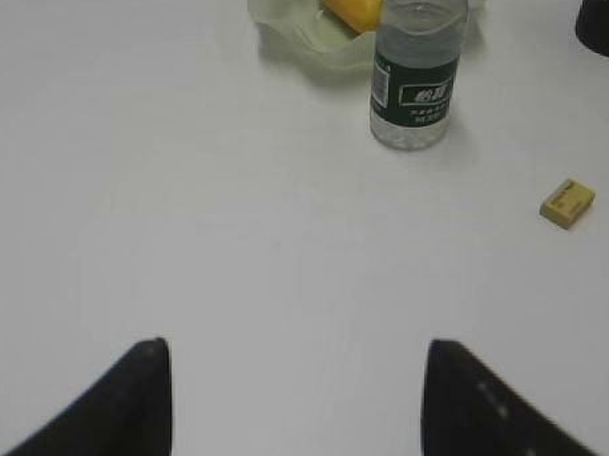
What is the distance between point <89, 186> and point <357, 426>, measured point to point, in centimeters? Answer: 26.3 centimeters
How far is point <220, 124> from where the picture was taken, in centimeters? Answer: 52.2 centimeters
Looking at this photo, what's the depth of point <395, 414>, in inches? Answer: 14.5 inches
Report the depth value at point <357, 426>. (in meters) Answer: 0.363 meters
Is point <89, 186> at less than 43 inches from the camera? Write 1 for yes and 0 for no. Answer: 1
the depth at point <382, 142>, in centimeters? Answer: 50.2 centimeters
